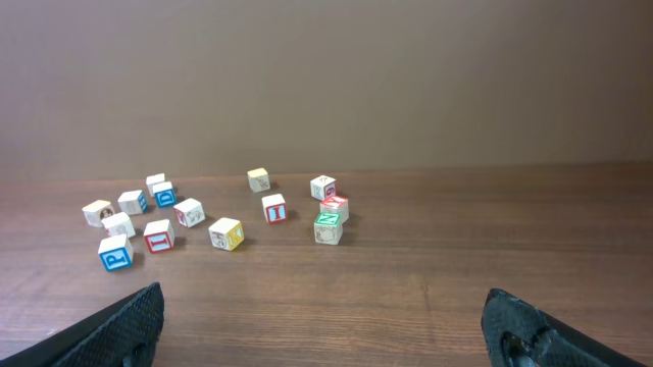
Should the camera pan left to bring the bird cube at (x=225, y=230) to the centre of the shot?
Answer:
yes
If you read the photo like a line of English text, does the cat cube at (x=189, y=210) come before or after the middle?
Answer:
before
Were the red-faced cube at (x=272, y=202) moved across to the gripper's other side, would it appear right of the gripper in the image?
Answer:
yes
